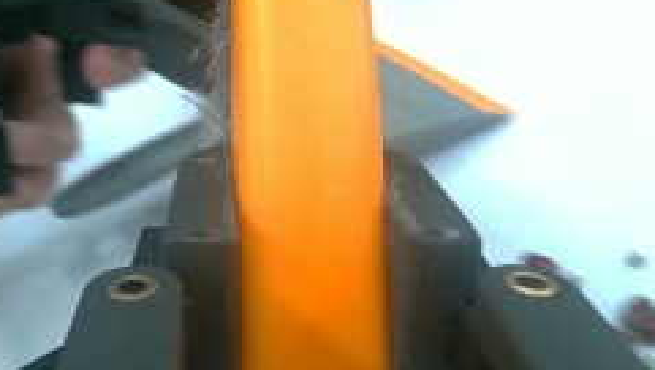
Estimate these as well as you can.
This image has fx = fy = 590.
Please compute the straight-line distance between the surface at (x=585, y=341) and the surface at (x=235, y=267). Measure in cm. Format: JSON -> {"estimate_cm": 4.0}
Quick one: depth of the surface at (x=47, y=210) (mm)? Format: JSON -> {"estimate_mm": 361}
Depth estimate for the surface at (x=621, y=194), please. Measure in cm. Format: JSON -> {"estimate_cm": 28.9}
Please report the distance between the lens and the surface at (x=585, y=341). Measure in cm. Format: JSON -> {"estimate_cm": 6.5}
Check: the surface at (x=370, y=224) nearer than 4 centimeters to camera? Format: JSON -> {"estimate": false}
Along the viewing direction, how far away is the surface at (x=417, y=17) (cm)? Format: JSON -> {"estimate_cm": 45.3}
